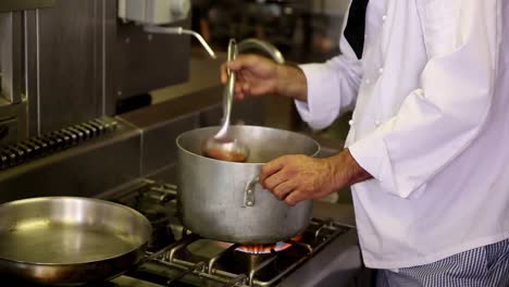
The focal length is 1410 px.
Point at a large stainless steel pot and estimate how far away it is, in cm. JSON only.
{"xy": [239, 187], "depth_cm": 269.1}
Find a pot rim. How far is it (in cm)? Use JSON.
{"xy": [240, 163], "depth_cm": 267.2}
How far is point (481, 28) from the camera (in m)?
2.624
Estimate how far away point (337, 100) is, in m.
3.116
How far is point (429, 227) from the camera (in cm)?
281.0
